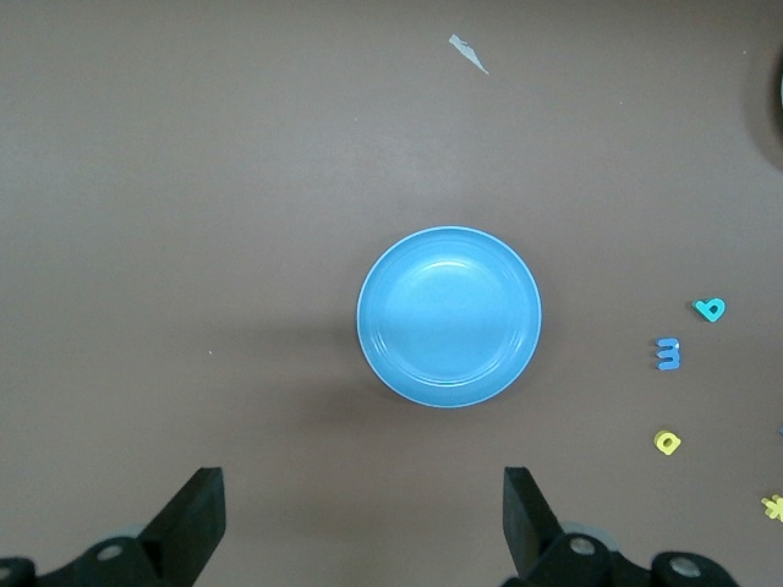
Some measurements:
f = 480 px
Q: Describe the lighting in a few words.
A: Dim and soft, with faint shadows.
Q: Work out how far the gripper fingertips are from the blue plate located at (448, 316). Give it in centimeters. Leave out the unit.
A: 37.1
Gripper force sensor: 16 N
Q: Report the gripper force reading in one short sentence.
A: The gripper force reading is 16 N.
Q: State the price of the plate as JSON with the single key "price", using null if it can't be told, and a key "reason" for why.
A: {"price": null, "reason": "The price can't be told from the photo."}
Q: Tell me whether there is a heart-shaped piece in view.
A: Yes, there is.
